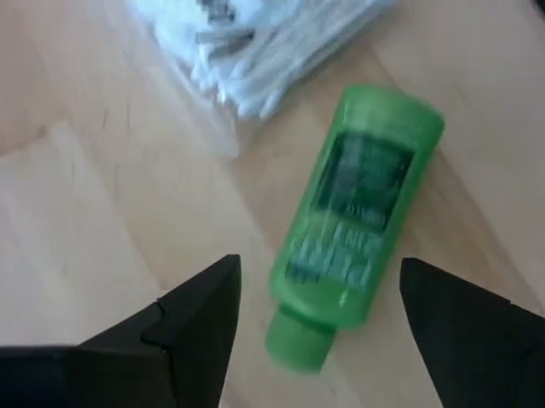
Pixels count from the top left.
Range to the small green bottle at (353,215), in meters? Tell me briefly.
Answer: The z-distance from the camera to the small green bottle at (353,215) is 0.119m.
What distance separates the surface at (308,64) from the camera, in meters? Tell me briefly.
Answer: The z-distance from the camera to the surface at (308,64) is 0.139m.
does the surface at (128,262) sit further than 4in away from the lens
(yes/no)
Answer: yes
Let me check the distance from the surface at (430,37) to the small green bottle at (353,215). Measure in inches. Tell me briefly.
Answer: distance from the surface at (430,37) to the small green bottle at (353,215) is roughly 3.3in
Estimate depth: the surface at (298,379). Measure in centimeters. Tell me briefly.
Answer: The distance between the lens and the surface at (298,379) is 14.2cm.
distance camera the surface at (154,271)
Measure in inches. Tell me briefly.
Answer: From the viewpoint of this photo, the surface at (154,271) is 5.9in away.
